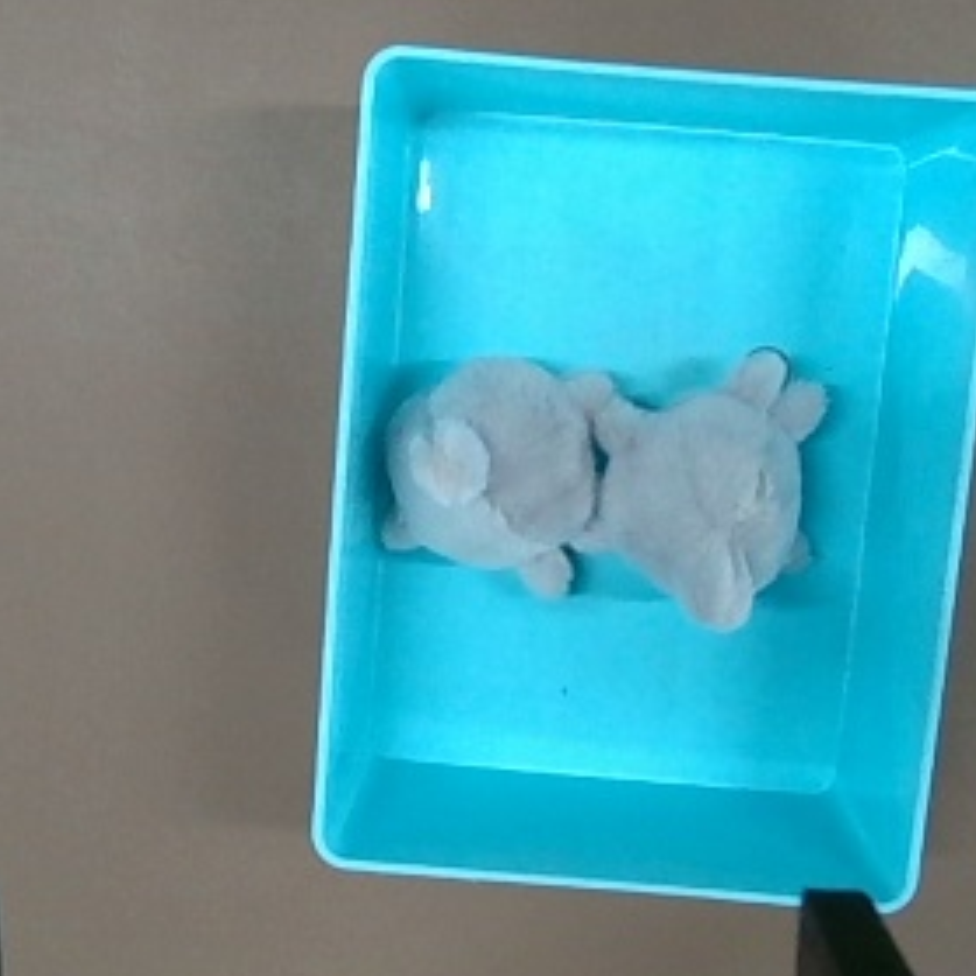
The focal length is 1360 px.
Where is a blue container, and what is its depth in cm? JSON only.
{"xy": [648, 229], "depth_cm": 60.7}
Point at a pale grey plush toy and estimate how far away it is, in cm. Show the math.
Position in the image: (701, 474)
Opposite edges: (603, 476), (798, 495)
Size in the image = √((798 - 603)² + (495 - 476)²) = 196 px
Actual size ≈ 8.0 cm
Distance from the camera = focal length × actual size / size in the image = 1360 × 8.0 / 196 = 55.5 cm
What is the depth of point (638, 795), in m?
0.624
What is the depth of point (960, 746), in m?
0.633
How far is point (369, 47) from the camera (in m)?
0.600
